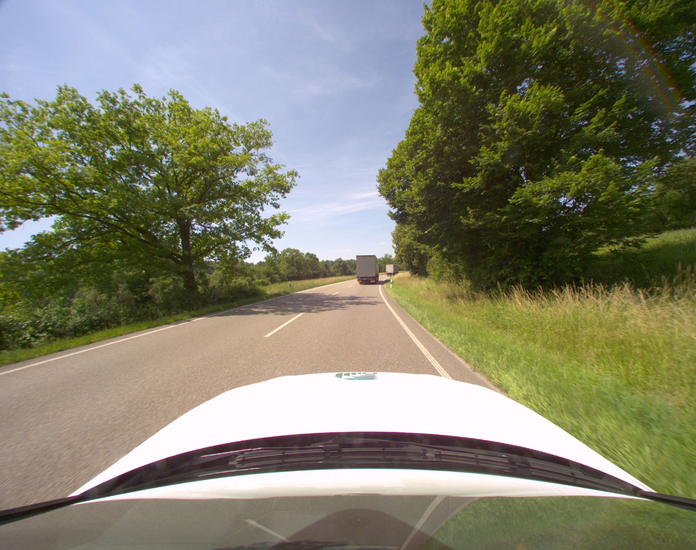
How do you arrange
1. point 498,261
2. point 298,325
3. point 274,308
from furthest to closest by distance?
point 274,308, point 498,261, point 298,325

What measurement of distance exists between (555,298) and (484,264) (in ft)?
21.0

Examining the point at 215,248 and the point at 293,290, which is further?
the point at 293,290

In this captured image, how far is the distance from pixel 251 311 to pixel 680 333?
38.3 ft

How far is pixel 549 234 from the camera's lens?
904 cm

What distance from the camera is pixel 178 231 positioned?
16.1 metres

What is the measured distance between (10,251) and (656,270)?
75.7 feet

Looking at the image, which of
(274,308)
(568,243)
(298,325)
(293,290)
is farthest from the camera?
(293,290)

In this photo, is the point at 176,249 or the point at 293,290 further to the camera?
the point at 293,290

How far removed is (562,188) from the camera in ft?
21.1

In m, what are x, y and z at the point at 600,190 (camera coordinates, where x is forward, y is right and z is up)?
(5.80, 5.51, 1.83)

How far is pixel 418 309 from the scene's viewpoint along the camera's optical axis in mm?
9678

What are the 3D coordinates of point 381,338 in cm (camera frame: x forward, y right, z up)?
(612, 67, -152)

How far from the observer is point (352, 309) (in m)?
11.3

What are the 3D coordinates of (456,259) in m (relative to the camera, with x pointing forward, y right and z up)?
(18.19, 7.27, 0.96)

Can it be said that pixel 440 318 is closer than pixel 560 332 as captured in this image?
No

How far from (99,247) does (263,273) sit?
4967 cm

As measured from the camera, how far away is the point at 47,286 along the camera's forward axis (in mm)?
9873

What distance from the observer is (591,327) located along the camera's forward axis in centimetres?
495

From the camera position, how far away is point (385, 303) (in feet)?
44.2

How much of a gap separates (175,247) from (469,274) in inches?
598

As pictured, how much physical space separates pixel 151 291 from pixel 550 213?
168 feet

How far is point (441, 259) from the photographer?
21416 millimetres
